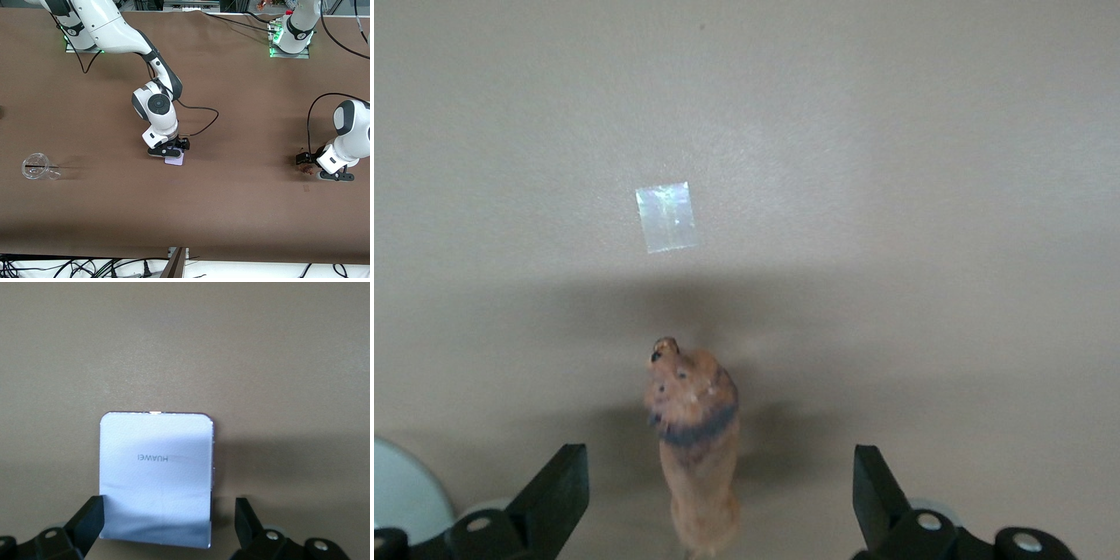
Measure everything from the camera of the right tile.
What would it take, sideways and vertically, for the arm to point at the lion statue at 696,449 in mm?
8 millimeters left and 7 millimeters up

